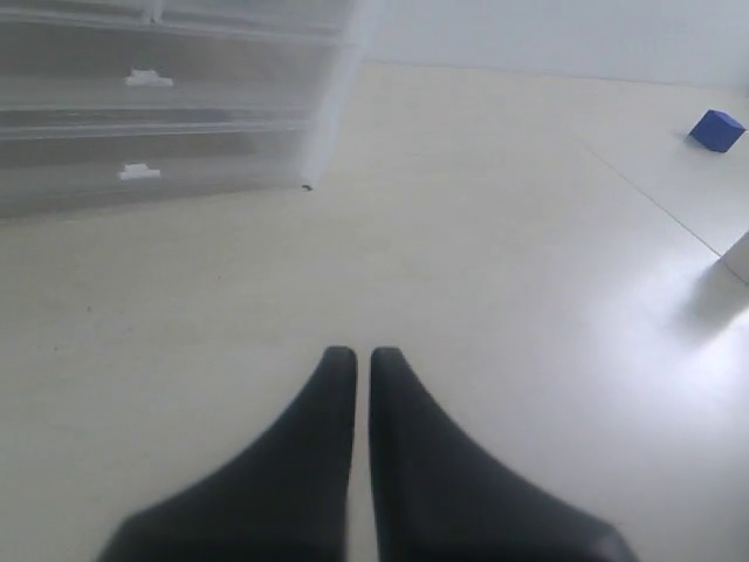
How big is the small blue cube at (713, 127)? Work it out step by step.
Real size ≈ 7.6 cm
Endpoints: (702, 118), (733, 144)
Size in the image = √((733 - 702)² + (144 - 118)²) = 40 px
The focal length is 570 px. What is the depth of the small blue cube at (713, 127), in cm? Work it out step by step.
Depth = focal length · real size / size in the image = 570 · 7.6 / 40 = 108.3 cm
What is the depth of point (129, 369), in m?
0.332
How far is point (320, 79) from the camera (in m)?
0.457
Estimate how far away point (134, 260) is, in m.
0.390
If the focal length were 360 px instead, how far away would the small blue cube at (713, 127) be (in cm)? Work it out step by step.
Depth = focal length · real size / size in the image = 360 · 7.6 / 40 = 68.4 cm
